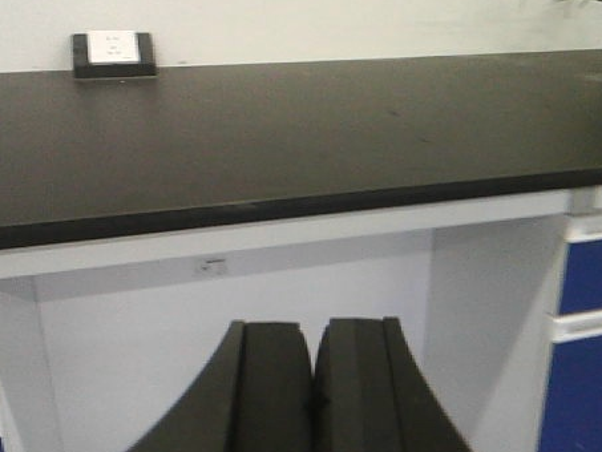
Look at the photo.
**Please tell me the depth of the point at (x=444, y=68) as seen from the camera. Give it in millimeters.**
1284

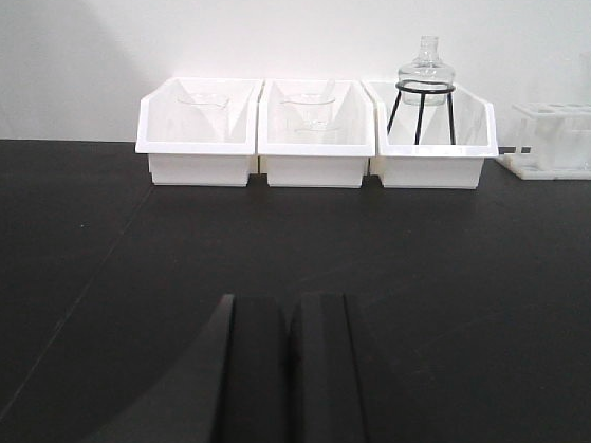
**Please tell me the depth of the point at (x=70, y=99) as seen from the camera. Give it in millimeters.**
857

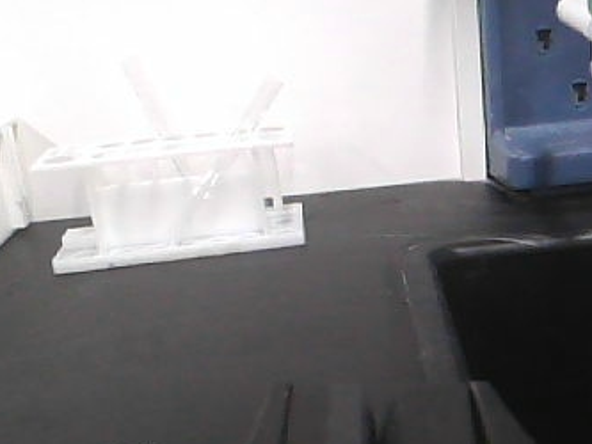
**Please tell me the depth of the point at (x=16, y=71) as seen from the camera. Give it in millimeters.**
906

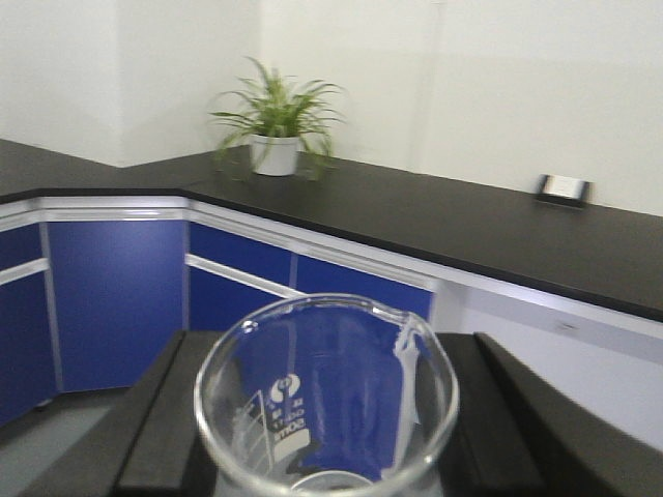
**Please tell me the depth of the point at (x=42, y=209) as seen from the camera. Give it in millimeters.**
1419

